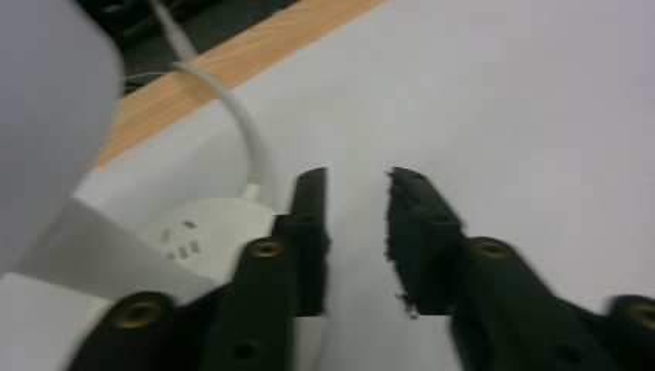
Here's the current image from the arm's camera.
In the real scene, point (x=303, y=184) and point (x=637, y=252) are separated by 17.4 centimeters, point to point.
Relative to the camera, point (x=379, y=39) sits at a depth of 27.8 centimeters.
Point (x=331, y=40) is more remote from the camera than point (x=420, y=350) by 12.8 centimeters.
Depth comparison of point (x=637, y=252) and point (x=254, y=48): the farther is point (x=254, y=48).
